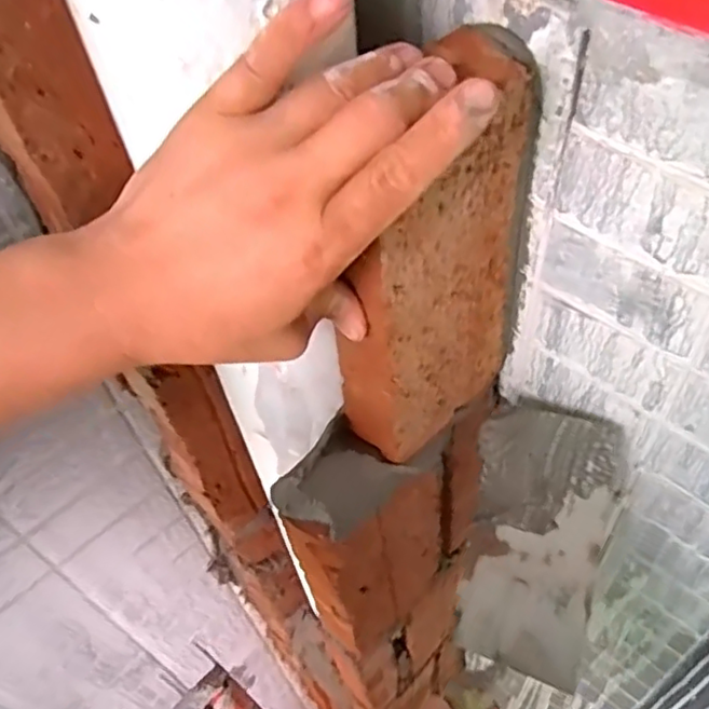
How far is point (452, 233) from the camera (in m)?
0.345
